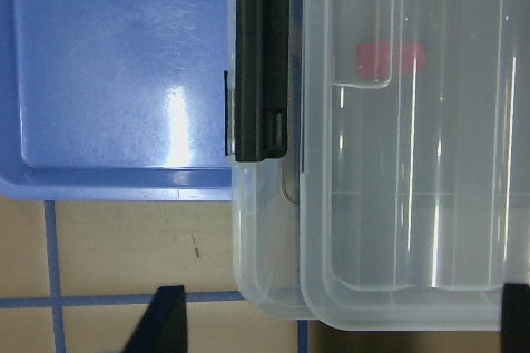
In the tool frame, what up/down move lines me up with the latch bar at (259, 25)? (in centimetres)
8.9 centimetres up
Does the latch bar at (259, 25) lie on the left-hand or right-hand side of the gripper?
Left
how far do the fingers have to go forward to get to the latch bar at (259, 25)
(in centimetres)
15.7 centimetres
